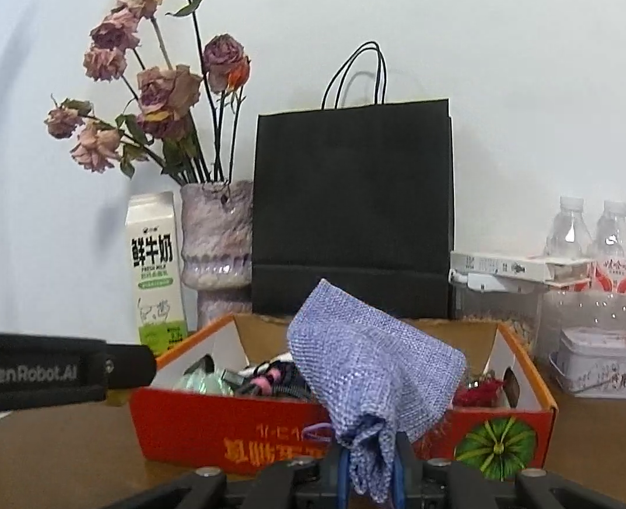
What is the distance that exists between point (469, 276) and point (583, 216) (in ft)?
0.68

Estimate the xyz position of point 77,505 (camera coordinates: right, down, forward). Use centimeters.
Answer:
(-18.9, 17.7, 25.5)

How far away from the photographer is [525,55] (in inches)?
20.13

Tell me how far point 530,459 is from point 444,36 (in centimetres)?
55.5

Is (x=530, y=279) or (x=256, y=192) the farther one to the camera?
(x=256, y=192)

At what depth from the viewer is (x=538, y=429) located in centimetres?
24.1

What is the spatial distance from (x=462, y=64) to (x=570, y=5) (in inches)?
7.78

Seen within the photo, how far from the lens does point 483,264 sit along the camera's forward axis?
0.46 m

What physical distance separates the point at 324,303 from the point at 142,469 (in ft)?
0.76

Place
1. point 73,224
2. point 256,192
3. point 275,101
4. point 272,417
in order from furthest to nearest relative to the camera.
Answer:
point 73,224 → point 275,101 → point 256,192 → point 272,417

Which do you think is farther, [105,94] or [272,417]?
[105,94]

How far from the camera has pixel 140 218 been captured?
58.2cm

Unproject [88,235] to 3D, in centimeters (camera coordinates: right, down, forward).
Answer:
(-48.8, -6.1, 85.8)

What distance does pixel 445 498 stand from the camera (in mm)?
79

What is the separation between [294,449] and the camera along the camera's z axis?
285 millimetres

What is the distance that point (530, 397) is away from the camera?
0.29 metres

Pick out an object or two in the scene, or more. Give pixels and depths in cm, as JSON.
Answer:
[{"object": "red cardboard box", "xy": [228, 432], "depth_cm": 29.6}, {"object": "lavender woven drawstring pouch", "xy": [374, 370], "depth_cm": 13.2}]

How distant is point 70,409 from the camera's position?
42.5cm
